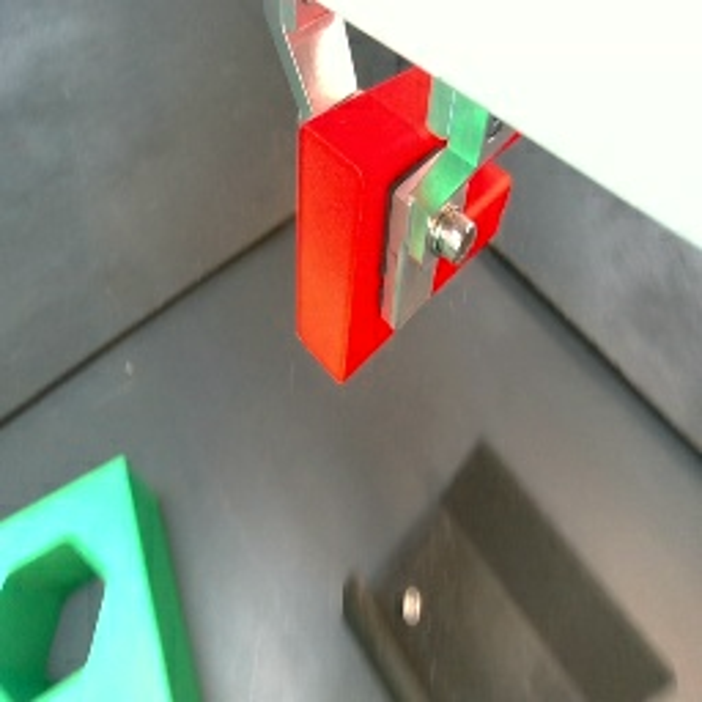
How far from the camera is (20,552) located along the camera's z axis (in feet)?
0.67

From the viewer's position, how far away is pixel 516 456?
0.28 m

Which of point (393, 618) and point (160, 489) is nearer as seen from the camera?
point (393, 618)

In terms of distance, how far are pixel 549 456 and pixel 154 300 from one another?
0.942 feet

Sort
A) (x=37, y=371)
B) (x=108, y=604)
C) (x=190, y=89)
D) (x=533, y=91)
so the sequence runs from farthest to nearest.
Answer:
(x=190, y=89)
(x=37, y=371)
(x=108, y=604)
(x=533, y=91)

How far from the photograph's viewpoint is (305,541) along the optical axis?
0.26m

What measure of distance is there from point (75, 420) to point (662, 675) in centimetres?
34.8

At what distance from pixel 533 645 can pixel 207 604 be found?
0.18 m

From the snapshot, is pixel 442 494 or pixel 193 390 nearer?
pixel 442 494

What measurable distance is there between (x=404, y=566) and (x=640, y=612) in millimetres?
135

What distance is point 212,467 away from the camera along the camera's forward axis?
10.78 inches

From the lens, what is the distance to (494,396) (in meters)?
0.30

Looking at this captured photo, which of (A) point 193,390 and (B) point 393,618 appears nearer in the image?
(B) point 393,618

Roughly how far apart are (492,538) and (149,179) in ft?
0.94

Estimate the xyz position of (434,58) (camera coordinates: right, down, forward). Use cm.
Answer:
(1.8, -4.3, 8.3)

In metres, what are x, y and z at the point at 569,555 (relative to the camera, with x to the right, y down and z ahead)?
(0.116, 0.078, 0.219)

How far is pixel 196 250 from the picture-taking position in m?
0.32

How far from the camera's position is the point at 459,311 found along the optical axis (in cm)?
32.8

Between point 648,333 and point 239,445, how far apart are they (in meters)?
0.28

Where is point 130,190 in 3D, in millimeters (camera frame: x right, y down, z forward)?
(-149, -86, 298)

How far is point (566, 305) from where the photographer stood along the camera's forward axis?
1.028 ft

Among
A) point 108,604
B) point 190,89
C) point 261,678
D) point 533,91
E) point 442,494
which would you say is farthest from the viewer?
point 190,89

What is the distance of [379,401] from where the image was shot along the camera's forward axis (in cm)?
29.5
